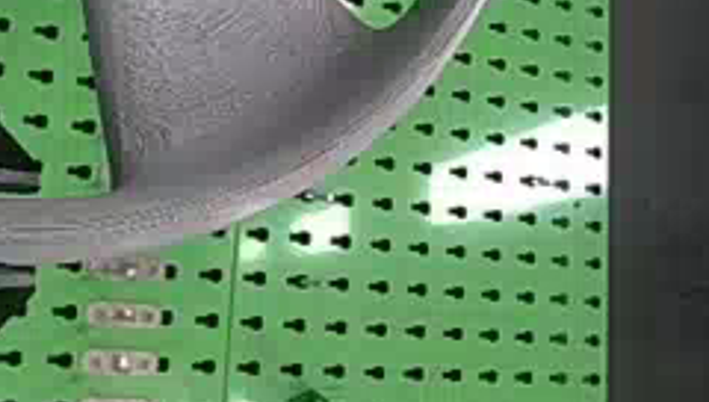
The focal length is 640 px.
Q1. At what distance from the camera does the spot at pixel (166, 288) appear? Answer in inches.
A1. 25.8 inches from the camera.

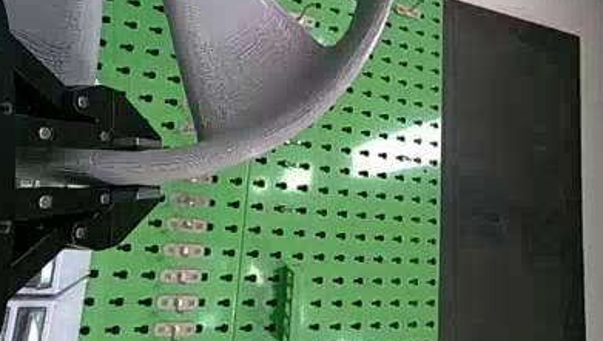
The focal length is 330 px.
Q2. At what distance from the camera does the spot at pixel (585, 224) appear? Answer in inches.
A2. 42.1 inches from the camera.

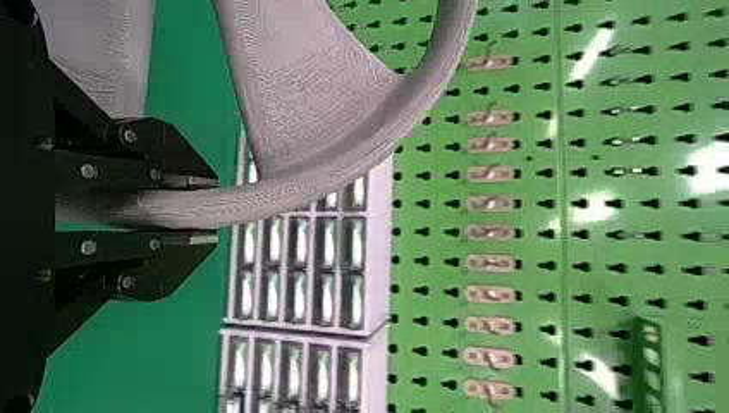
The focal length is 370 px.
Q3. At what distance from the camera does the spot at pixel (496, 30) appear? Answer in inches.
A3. 25.1 inches from the camera.

